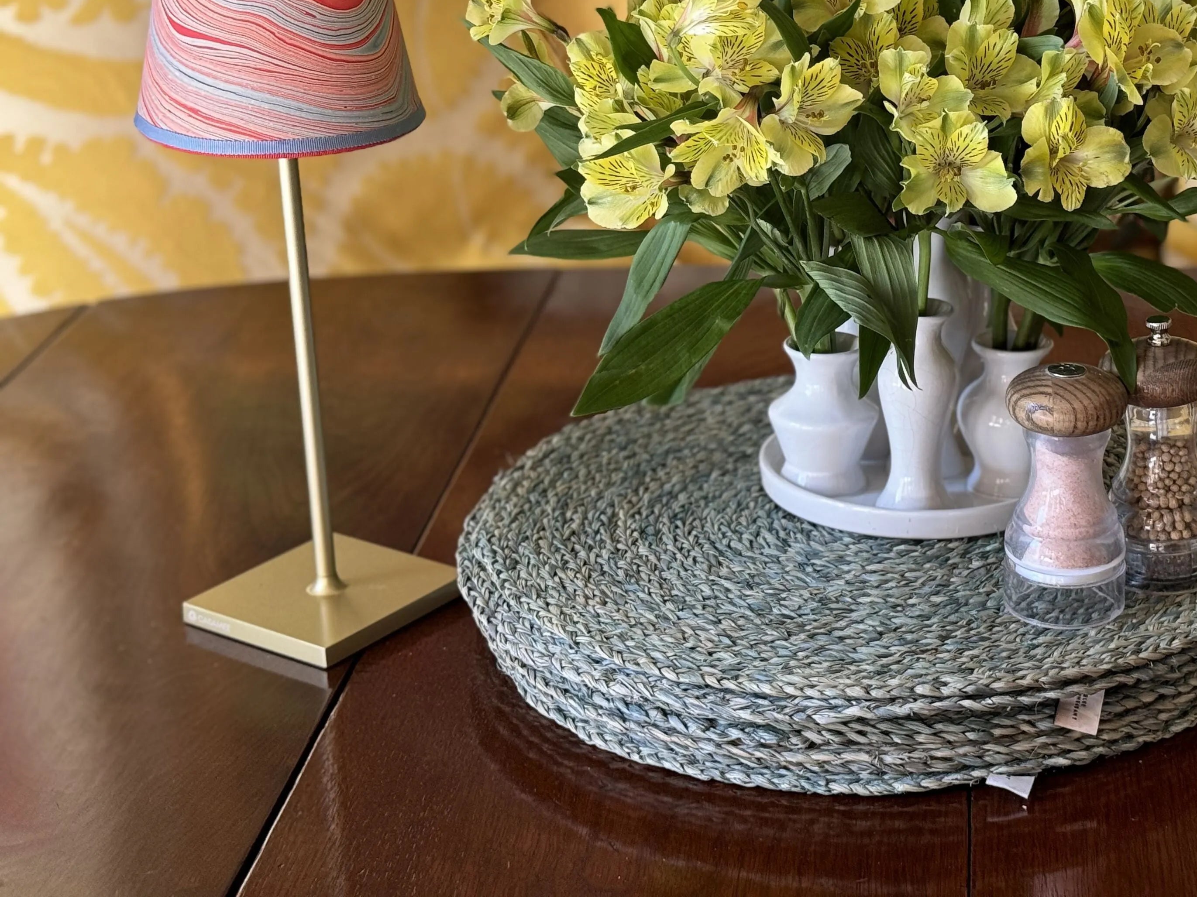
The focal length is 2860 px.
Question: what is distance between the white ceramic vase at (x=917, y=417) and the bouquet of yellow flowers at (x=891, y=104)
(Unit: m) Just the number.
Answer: 0.18

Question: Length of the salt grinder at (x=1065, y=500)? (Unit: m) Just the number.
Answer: 0.12

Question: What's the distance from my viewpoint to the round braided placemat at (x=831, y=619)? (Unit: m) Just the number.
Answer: 1.27

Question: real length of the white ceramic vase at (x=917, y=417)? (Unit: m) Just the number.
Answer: 0.10

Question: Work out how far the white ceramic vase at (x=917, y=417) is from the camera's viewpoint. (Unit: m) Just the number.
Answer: 1.33

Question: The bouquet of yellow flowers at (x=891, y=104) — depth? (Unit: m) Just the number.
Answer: 1.21

